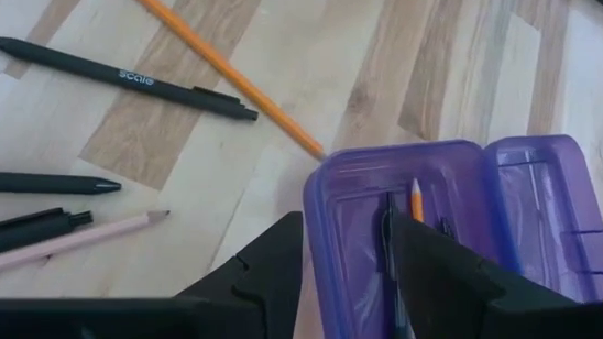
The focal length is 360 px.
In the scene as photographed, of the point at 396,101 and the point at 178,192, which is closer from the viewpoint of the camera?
the point at 178,192

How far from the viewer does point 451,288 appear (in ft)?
0.224

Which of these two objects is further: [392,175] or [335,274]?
[392,175]

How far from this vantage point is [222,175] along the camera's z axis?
222 millimetres

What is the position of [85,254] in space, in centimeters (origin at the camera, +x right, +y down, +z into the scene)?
(-11.3, 4.4, 19.0)

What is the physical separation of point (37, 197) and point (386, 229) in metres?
0.207

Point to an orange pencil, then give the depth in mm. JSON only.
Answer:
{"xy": [417, 201], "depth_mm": 256}

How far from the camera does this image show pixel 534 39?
0.356 metres

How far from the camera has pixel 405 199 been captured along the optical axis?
0.259 meters

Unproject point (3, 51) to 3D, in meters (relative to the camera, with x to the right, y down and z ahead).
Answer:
(-0.157, -0.063, 0.192)

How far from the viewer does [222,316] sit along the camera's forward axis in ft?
0.134

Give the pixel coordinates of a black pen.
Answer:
[394,261]

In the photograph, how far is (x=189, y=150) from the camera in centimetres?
21.8

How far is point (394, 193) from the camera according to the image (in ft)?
0.843

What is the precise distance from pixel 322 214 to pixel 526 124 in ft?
0.803

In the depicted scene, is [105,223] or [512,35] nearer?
[105,223]

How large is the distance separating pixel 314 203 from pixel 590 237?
0.282 m

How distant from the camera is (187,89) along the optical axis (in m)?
0.217

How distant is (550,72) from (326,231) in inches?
12.53
